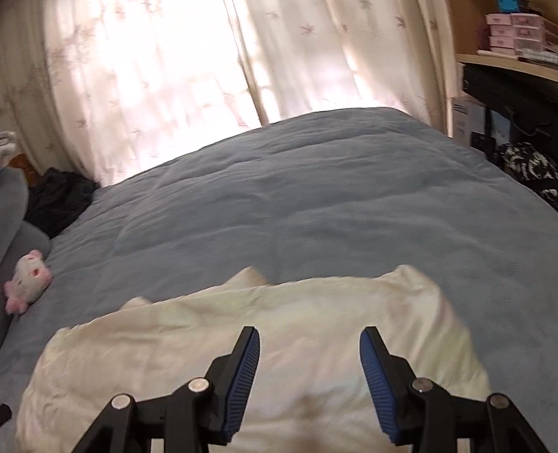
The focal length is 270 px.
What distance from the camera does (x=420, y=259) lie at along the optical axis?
1.112 feet

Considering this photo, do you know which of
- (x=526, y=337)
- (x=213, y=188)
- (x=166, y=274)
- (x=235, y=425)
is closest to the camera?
(x=235, y=425)

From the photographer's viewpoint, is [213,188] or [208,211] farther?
[213,188]

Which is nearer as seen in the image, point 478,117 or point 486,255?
point 486,255

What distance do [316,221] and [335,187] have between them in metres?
0.12

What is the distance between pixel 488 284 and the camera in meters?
0.26

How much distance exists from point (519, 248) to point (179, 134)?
131.8 cm

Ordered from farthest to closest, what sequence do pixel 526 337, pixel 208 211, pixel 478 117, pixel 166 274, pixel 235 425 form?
pixel 478 117 → pixel 208 211 → pixel 166 274 → pixel 526 337 → pixel 235 425

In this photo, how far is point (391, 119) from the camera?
845mm

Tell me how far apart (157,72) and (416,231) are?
123.7 cm

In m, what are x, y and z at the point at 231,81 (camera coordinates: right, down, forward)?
(-0.226, -0.650, 1.085)

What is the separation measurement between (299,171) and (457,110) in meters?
0.88

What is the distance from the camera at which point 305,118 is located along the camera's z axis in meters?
1.05

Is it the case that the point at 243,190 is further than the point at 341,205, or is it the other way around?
the point at 243,190

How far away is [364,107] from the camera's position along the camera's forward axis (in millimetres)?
1019

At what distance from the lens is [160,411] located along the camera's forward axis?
6.3 cm

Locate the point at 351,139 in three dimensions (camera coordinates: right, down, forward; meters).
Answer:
(0.203, -0.258, 0.750)

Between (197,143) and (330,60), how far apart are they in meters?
0.71

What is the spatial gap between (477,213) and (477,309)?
205 millimetres

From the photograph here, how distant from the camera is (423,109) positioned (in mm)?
957

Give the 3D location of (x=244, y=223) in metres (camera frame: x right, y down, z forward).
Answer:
(-0.068, -0.006, 0.536)

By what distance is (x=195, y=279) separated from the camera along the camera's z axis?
0.44 meters

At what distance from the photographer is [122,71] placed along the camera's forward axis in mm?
985
